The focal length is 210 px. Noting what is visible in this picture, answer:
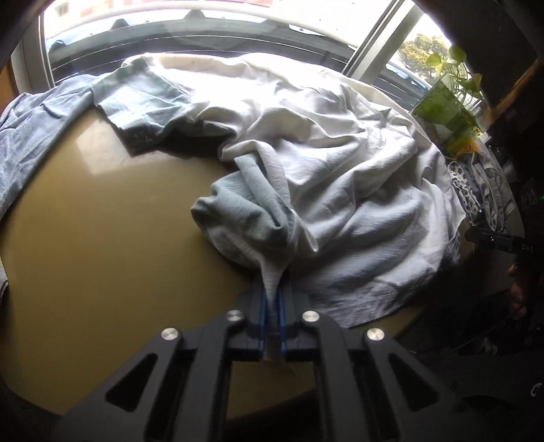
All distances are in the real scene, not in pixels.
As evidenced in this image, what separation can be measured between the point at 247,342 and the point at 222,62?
0.29 metres

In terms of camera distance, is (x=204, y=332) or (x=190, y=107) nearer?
(x=204, y=332)

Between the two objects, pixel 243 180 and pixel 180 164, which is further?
pixel 180 164

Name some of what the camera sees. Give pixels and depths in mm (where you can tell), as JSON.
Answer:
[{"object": "crumpled white garment", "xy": [340, 163], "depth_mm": 160}, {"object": "tan table", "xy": [102, 221], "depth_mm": 110}, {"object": "light blue garment", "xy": [41, 136]}]

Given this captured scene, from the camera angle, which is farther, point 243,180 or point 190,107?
point 190,107

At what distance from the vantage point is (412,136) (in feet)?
0.75

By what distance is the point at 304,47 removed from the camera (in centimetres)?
46.5

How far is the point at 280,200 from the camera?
0.352 ft

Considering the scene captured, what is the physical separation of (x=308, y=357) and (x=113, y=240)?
0.434 ft

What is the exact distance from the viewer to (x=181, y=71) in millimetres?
198

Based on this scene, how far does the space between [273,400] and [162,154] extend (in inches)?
7.75

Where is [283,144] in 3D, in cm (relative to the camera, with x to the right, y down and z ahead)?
(0.9, -6.3, 16.1)

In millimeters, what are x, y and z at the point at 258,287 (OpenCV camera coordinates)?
(-7, 32, 98)

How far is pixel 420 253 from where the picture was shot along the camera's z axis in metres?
0.17

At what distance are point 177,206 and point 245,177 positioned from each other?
53 millimetres

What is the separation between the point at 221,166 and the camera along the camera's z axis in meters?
0.16

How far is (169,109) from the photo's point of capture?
149 mm

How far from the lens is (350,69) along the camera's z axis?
0.43m
